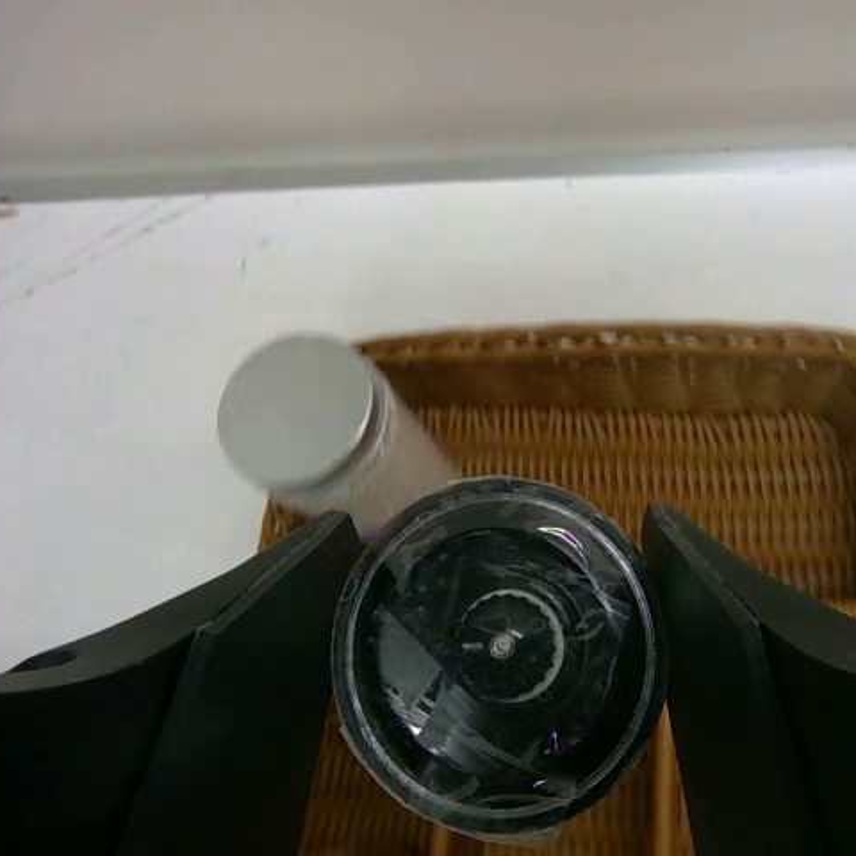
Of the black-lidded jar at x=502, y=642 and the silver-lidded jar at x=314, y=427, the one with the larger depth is the silver-lidded jar.
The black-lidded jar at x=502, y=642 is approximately 0.060m in width.
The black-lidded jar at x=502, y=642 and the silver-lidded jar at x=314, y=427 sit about 0.135m from each other.
